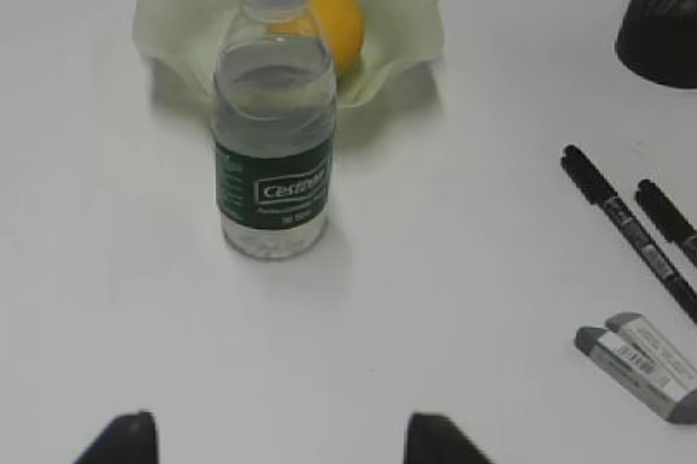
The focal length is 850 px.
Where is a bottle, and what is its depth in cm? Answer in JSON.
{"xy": [276, 73], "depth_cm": 38.9}
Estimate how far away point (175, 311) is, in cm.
44.7
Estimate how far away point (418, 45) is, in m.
0.542
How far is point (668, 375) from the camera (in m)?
0.404
